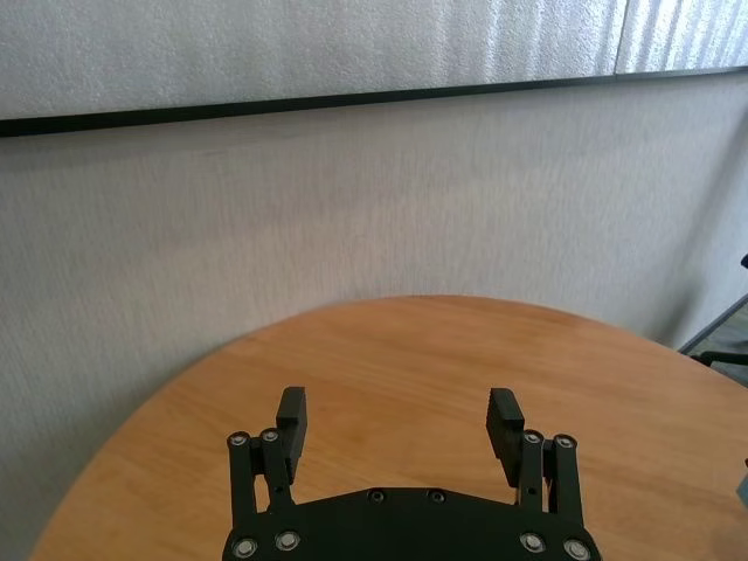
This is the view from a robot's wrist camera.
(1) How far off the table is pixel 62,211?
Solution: 17.5 cm
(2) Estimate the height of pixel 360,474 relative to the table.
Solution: 0.0 cm
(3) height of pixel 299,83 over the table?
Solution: 26.2 cm
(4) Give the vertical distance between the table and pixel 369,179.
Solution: 14.8 cm
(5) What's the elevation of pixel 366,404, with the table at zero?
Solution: 0.0 cm
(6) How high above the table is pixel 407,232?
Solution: 6.5 cm
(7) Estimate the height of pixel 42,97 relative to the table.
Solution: 26.4 cm
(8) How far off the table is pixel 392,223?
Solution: 8.3 cm
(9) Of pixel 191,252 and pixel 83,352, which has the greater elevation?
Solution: Pixel 191,252
